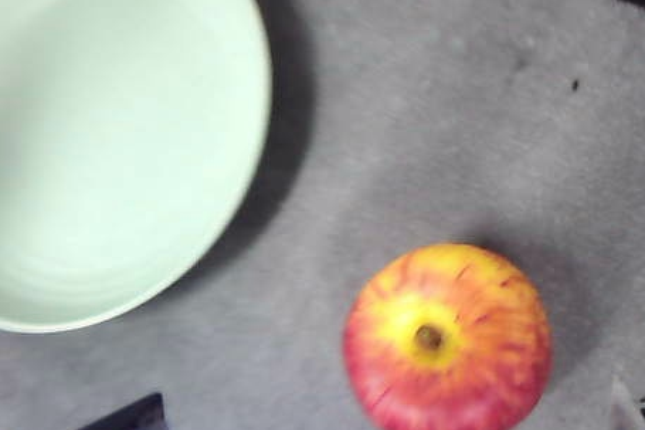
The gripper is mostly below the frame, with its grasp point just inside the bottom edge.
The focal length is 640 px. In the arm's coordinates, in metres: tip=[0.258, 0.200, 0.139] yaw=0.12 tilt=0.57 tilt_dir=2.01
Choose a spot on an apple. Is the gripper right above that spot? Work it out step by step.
Apple: at (445, 334)
Where the gripper would land: (437, 408)
Error right in the picture: about 0.003 m
Error up in the picture: about 0.023 m
Picture right, in the arm's axes = (cos(yaw), sin(yaw)) = (cos(0.12), sin(0.12)) = (0.993, 0.120)
Picture up, in the arm's axes = (-sin(yaw), cos(yaw)) = (-0.120, 0.993)
Move = error right * picture right + error up * picture up = 0.003 * (0.993, 0.120) + 0.023 * (-0.120, 0.993) = (0.000, 0.023) m
Goal = tip + move = (0.258, 0.200) + (0.000, 0.023) = (0.258, 0.223) m
Length of the move = sqrt(0.000^2 + 0.023^2) = 0.023 m
Lined up (within 0.02 m)? 0.023 >= 0.02, so no
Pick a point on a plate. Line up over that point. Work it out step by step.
Plate: at (102, 78)
Where the gripper would land: (437, 408)
Error right in the picture: about -0.170 m
Error up in the picture: about 0.154 m
Picture right, in the arm's axes = (cos(yaw), sin(yaw)) = (cos(0.12), sin(0.12)) = (0.993, 0.120)
Picture up, in the arm's axes = (-sin(yaw), cos(yaw)) = (-0.120, 0.993)
Move = error right * picture right + error up * picture up = -0.170 * (0.993, 0.120) + 0.154 * (-0.120, 0.993) = (-0.187, 0.133) m
Goal = tip + move = (0.258, 0.200) + (-0.187, 0.133) = (0.071, 0.333) m
Length of the move = sqrt((-0.187)^2 + 0.133^2) = 0.229 m
Lined up before the move (within 0.02 m)? 0.229 >= 0.02, so no
